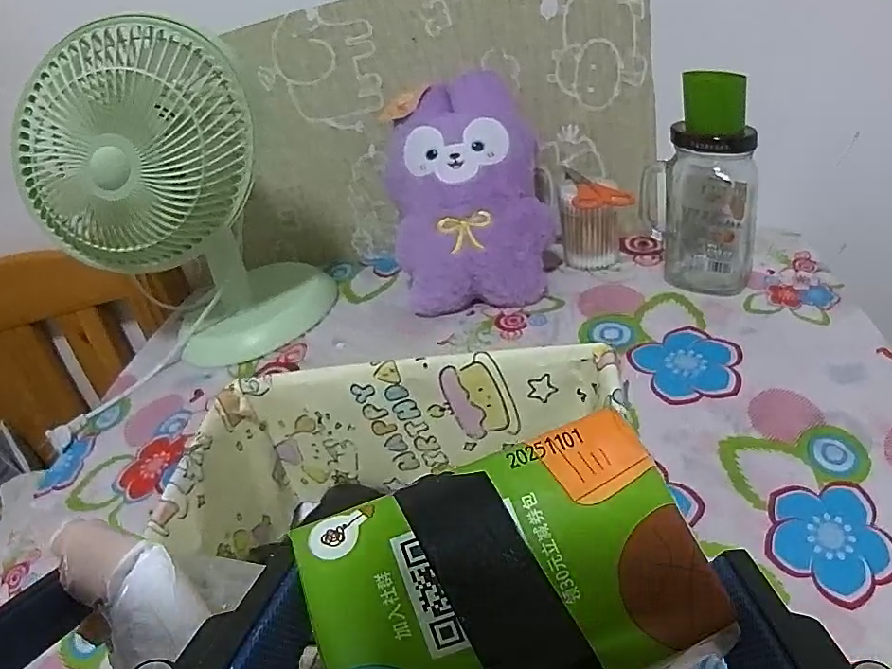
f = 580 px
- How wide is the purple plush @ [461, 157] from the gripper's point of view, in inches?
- 4.8in
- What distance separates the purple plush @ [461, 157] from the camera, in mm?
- It's 456mm away.
